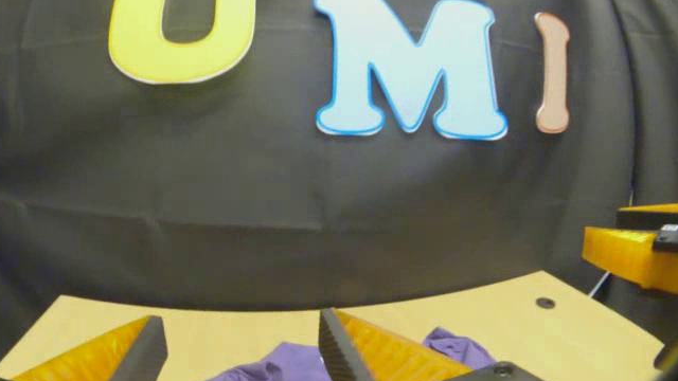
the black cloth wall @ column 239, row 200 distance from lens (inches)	25
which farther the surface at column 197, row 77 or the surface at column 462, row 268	surface at column 462, row 268
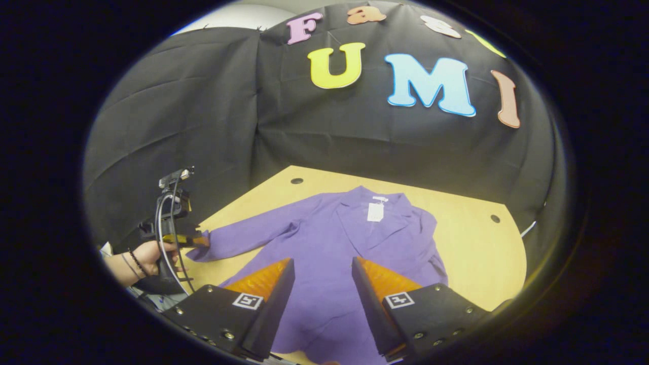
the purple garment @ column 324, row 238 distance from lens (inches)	14
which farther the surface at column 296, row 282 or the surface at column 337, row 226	surface at column 337, row 226
